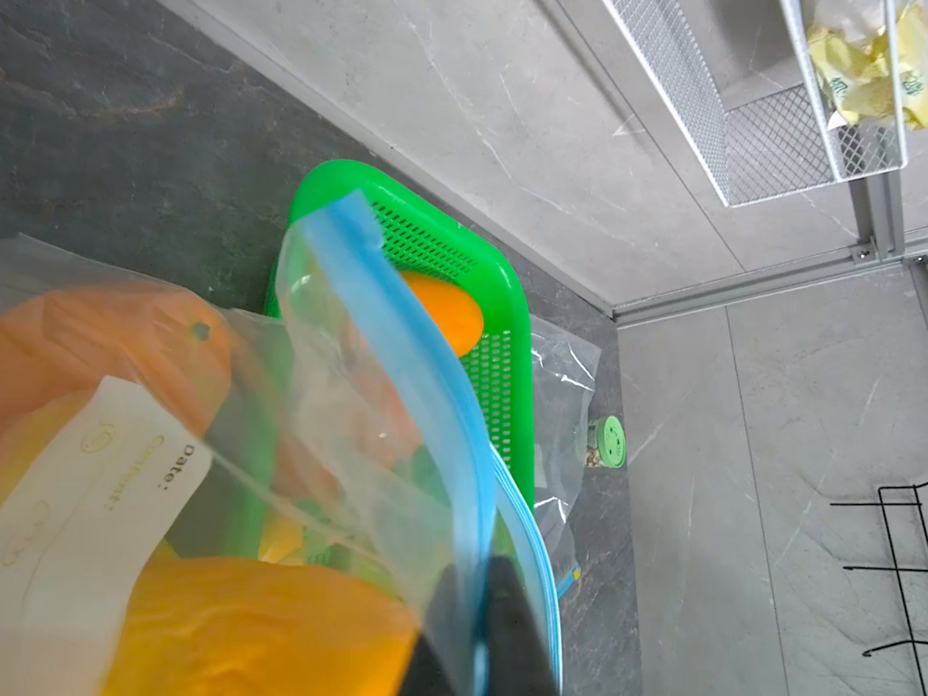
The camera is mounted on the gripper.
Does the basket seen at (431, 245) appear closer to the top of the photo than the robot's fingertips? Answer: yes
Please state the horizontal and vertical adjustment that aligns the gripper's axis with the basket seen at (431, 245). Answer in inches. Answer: left 1.6; down 2.3
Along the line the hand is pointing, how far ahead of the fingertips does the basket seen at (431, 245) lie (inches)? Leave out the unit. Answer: 14.2
